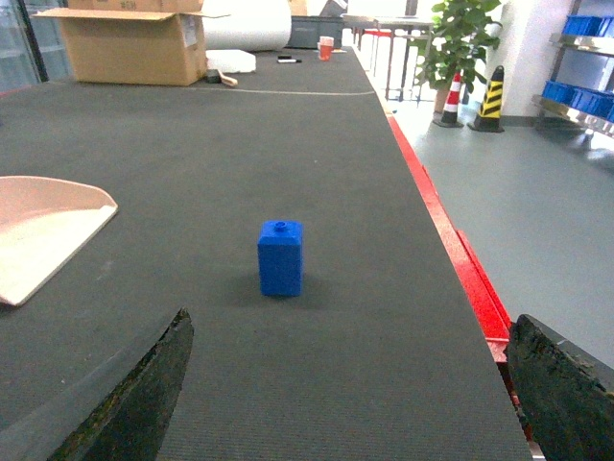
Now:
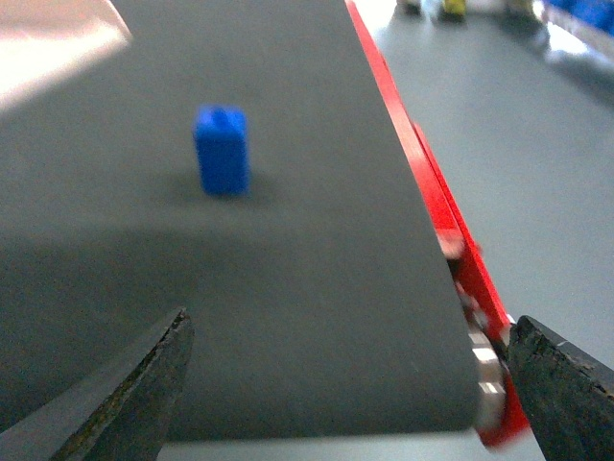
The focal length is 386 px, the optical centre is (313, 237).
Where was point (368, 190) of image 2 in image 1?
[414, 293]
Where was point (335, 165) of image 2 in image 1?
[381, 269]
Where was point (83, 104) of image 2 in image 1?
[162, 213]
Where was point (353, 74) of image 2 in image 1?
[396, 184]
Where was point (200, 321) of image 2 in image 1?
[256, 418]
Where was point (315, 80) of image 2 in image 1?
[361, 190]
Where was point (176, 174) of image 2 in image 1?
[237, 276]
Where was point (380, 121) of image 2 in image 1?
[423, 227]
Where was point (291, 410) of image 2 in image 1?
out of view
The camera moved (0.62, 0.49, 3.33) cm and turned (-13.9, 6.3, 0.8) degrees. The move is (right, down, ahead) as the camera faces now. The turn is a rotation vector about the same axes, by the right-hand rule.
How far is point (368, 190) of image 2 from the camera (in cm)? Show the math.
Same point in image 1: (414, 293)
Lens distortion: small
With the camera's turn undone = (414, 293) rotated by (13.9, -6.3, -0.8) degrees = (369, 197)
Parallax in y = 197 - 190 = 7 px, too small to triangulate
Estimated depth ≈ 41.8 cm
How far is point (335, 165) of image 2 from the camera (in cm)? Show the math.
Same point in image 1: (381, 269)
Lens distortion: small
With the camera's turn undone = (381, 269) rotated by (13.9, -6.3, -0.8) degrees = (338, 174)
Parallax in y = 174 - 165 = 9 px, too small to triangulate
Estimated depth ≈ 44.7 cm
